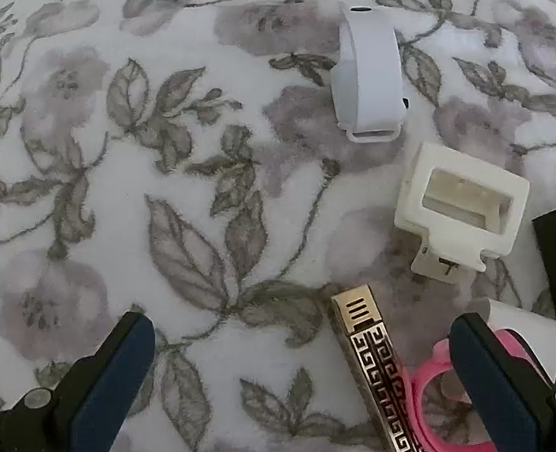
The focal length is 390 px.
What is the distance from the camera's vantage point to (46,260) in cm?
16.9

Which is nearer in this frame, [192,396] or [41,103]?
[192,396]

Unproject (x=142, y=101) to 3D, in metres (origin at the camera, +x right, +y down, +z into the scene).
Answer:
(-0.071, -0.064, 0.189)

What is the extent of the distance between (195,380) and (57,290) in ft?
0.258

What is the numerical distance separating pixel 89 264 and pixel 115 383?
0.096 m

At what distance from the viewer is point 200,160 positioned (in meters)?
0.179

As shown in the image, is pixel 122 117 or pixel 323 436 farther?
pixel 122 117

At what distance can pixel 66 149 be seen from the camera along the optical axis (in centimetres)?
18.5

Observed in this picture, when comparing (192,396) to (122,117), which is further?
(122,117)

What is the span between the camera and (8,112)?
195 millimetres

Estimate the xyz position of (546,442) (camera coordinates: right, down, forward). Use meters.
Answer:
(0.054, 0.045, 0.057)

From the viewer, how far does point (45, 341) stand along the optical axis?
0.158m

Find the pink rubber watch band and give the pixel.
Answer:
(454,402)

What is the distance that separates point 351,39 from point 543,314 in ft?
0.497

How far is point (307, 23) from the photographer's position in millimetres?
192

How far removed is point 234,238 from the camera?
0.168m

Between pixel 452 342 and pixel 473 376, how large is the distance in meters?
0.015

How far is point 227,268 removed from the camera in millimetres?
165
